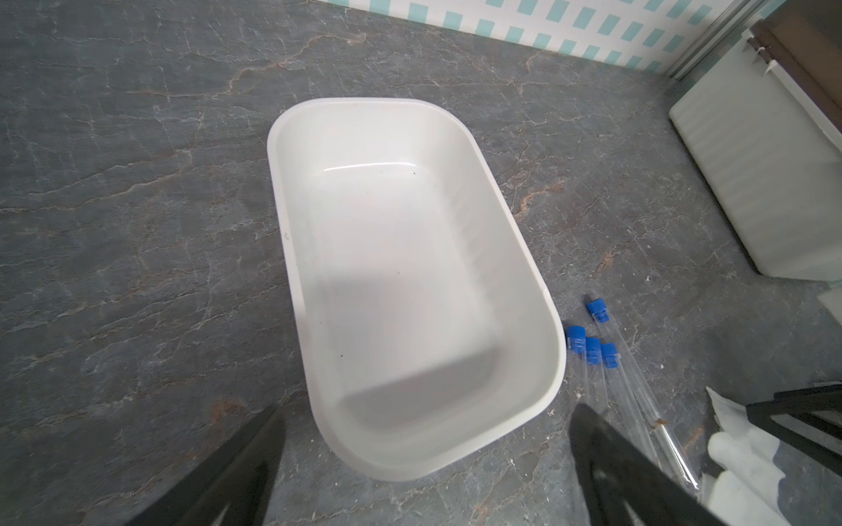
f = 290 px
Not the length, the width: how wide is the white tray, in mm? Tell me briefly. 160 mm or so.
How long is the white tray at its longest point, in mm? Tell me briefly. Maybe 241 mm.
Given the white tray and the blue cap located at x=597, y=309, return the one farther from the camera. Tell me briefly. Farther: the blue cap
